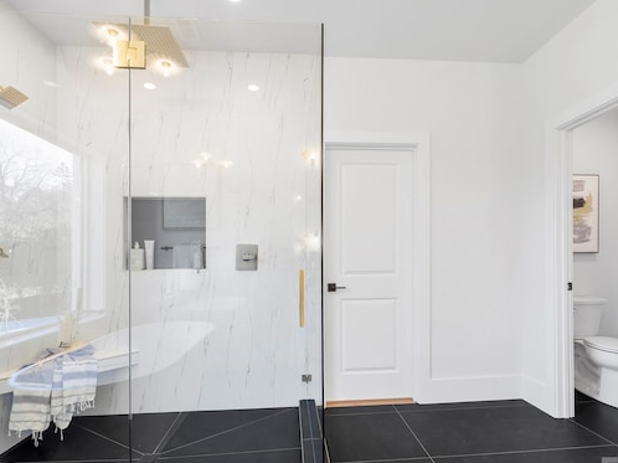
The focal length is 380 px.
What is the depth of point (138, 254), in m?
1.786
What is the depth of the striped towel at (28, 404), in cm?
169.2
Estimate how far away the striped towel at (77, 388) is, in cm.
172.4
